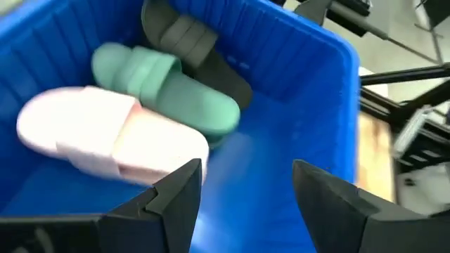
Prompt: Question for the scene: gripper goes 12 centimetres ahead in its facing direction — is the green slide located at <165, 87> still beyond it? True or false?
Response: true

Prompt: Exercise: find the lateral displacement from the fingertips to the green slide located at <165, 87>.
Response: left: 11.0 centimetres

